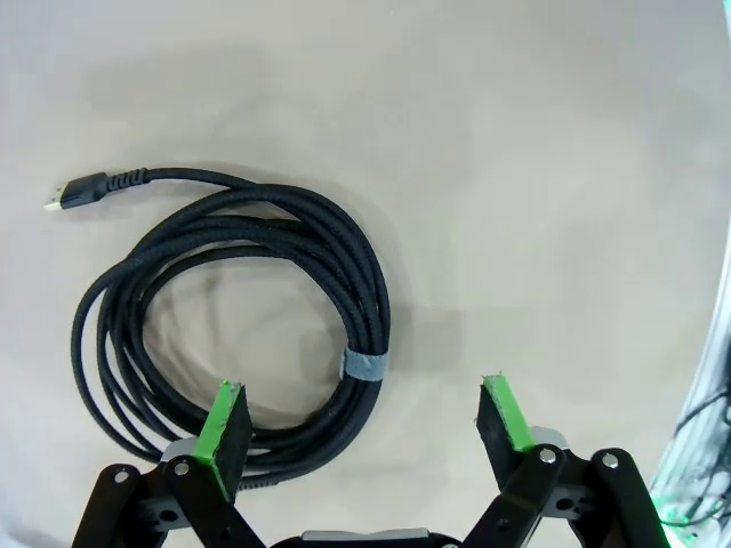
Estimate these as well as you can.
As far as I can tell, the point at (203,353) is 0.17 meters from the camera.
Between the point at (633,440) and the point at (401,241), the nearer to the camera turns out to be the point at (401,241).
Seen from the camera, the point at (105,163) lies at a depth of 0.15 meters.
Depth comparison of the point at (547,437) and the point at (375,436): the farther is the point at (375,436).
